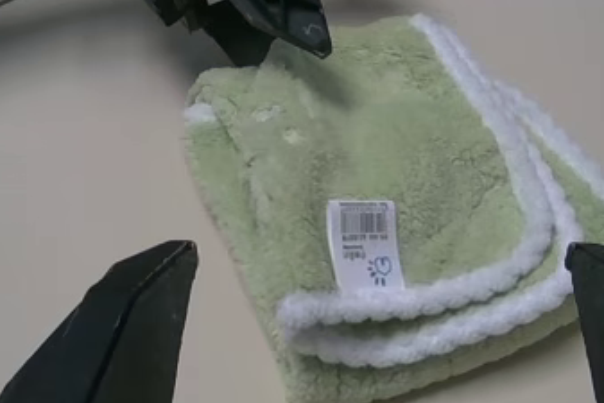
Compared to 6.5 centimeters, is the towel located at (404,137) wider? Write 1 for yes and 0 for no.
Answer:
1
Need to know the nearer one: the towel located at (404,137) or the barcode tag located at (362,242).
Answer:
barcode tag
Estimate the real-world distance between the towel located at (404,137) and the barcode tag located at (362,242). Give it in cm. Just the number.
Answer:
6.3
